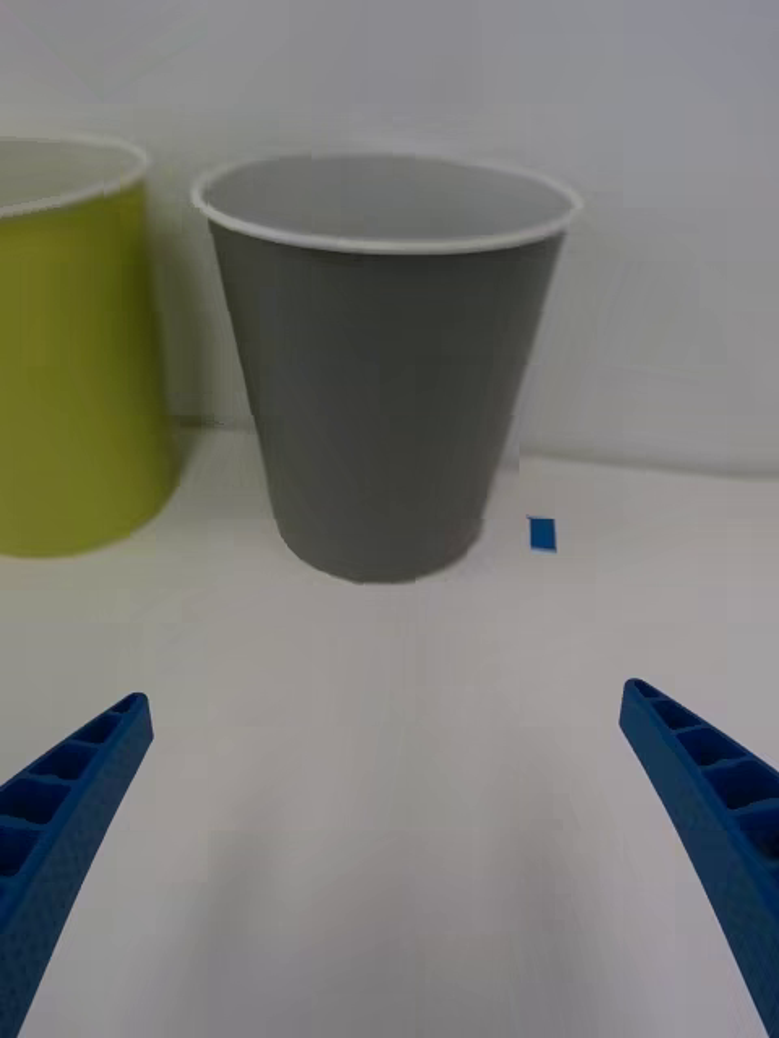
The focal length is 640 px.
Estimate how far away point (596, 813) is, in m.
0.312
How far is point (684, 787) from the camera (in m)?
0.117
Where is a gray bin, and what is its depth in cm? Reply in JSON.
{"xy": [390, 390], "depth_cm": 32.4}
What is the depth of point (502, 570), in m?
0.440
